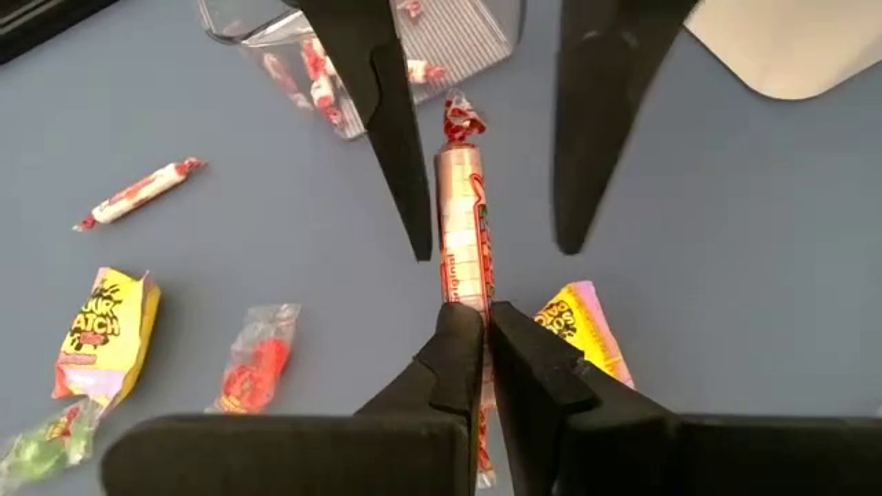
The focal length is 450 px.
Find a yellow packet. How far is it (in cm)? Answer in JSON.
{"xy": [102, 353], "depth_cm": 24.4}
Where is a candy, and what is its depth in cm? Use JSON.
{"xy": [170, 177], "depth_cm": 28.8}
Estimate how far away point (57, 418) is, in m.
0.241
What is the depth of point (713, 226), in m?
0.214
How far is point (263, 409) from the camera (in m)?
0.231
